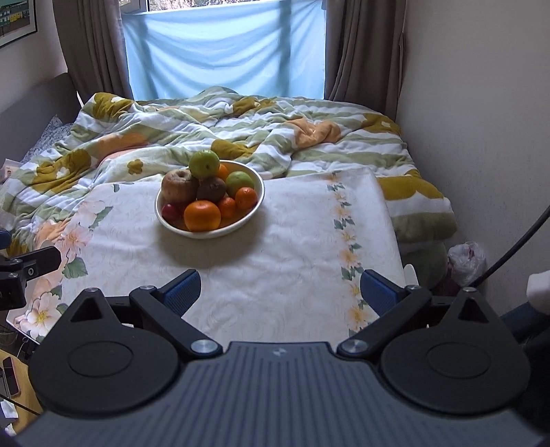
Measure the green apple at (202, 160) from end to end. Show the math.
Real size ~ 4.7 cm
Opposite edges: (200, 150), (207, 178)
Size in pixels = sqrt((207 - 200)**2 + (178 - 150)**2) = 29 px
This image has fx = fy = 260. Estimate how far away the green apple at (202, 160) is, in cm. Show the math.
Distance from the camera = focal length * real size / size in pixels = 260 * 4.7 / 29 = 42.1 cm
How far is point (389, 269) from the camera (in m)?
0.345
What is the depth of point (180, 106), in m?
1.121
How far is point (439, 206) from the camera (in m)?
0.570
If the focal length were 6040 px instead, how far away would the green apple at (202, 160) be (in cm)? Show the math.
Distance from the camera = focal length * real size / size in pixels = 6040 * 4.7 / 29 = 978.9 cm
